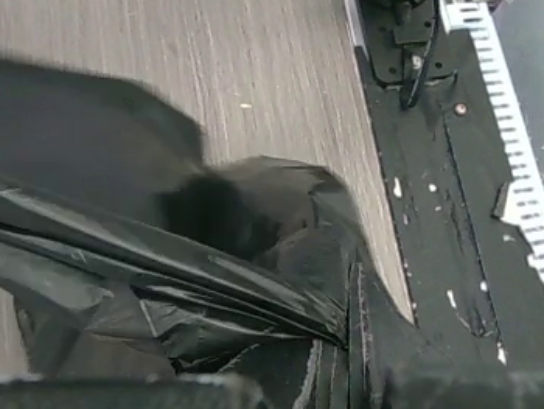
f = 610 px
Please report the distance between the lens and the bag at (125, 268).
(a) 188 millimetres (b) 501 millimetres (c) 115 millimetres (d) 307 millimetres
(c) 115 millimetres
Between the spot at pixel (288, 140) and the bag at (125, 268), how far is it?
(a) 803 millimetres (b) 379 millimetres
(b) 379 millimetres
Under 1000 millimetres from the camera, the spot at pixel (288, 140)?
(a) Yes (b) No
(a) Yes
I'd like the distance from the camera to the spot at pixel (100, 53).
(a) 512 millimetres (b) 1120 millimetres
(a) 512 millimetres
